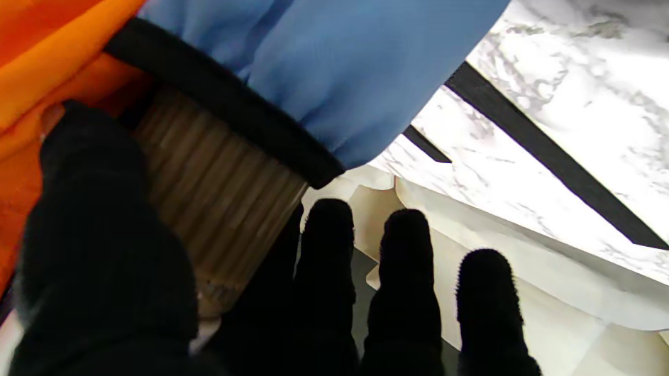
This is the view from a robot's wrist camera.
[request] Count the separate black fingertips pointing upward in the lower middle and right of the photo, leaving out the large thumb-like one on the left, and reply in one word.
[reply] Three
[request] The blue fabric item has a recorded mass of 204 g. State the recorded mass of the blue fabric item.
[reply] 204 g
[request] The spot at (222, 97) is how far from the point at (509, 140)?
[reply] 8.6 in
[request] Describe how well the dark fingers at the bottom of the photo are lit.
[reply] They are in deep shadow, so they look almost entirely black with little detail.
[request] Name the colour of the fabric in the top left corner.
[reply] The fabric in the top left corner is bright orange.
